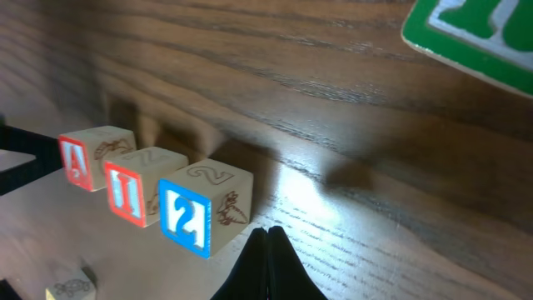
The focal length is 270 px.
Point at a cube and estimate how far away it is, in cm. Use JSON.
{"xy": [136, 169], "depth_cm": 12.6}
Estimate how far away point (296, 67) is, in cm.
10.3
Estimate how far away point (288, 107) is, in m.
0.109
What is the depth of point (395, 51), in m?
0.085
